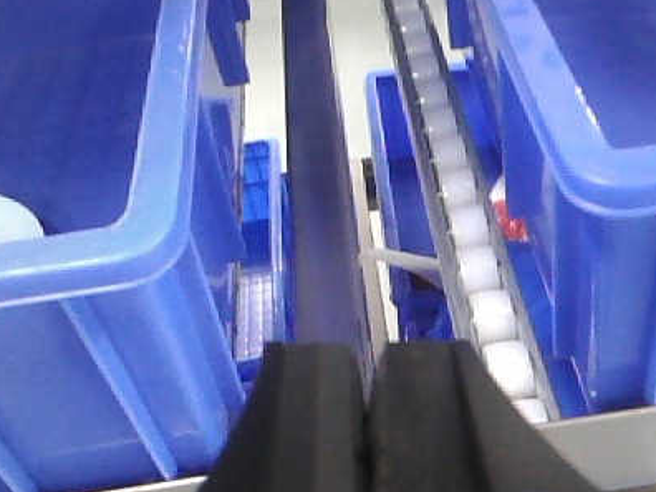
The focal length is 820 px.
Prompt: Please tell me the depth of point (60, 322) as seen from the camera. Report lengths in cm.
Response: approximately 30.0 centimetres

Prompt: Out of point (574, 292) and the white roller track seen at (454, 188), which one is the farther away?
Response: the white roller track seen at (454, 188)

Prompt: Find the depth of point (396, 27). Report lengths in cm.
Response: approximately 66.9 centimetres

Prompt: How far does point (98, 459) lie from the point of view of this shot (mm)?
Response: approximately 371 millimetres

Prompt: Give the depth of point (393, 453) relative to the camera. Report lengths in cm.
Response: approximately 9.3 centimetres

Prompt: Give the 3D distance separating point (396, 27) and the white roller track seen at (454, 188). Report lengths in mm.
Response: approximately 205 millimetres

